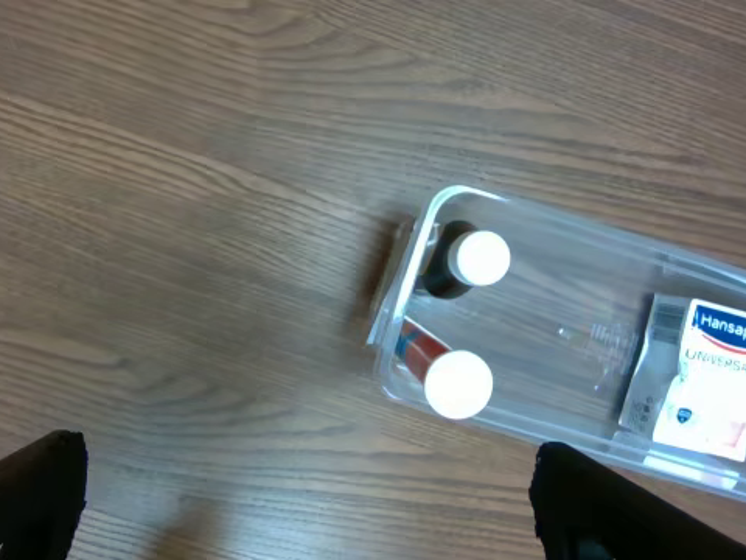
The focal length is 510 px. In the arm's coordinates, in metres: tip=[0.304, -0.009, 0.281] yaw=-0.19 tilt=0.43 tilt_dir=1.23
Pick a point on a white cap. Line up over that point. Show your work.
White cap: pixel (459, 375)
Where the gripper would land: (280, 313)
Error right in the picture ≈ 0.086 m
Error up in the picture ≈ -0.016 m
Picture right, in the arm's axes = (cos(yaw), sin(yaw)) = (cos(-0.19), sin(-0.19)) = (0.982, -0.189)
Picture up, in the arm's axes = (-sin(yaw), cos(yaw)) = (0.189, 0.982)
Move = error right × picture right + error up × picture up = 0.086 × (0.982, -0.189) + (-0.016) × (0.189, 0.982) = (0.081, -0.032) m
Goal = tip + move = (0.304, -0.009) + (0.081, -0.032) = (0.385, -0.041) m
Length of the move = √(0.081² + (-0.032)²) = 0.087 m
Lined up already (within 0.02 m)? 0.087 ≥ 0.02, so no
